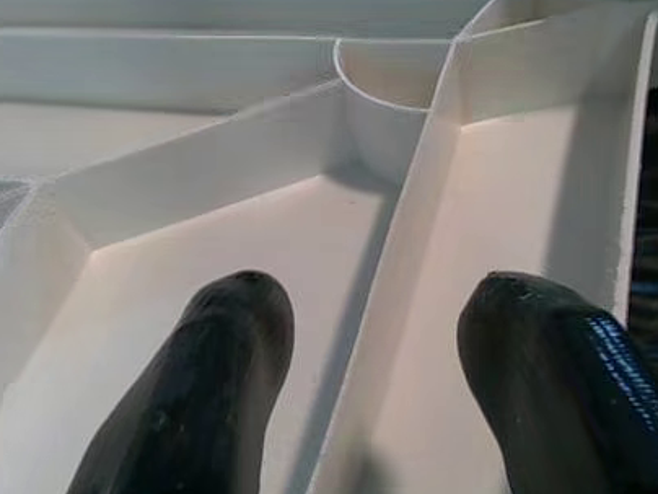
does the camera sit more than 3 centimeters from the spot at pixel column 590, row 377 yep
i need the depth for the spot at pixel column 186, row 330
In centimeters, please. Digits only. 7.9
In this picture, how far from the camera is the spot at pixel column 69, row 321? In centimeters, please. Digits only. 20.1
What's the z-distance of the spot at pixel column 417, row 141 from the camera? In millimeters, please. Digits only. 188
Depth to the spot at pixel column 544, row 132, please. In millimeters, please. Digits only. 193
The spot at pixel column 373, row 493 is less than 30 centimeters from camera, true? yep
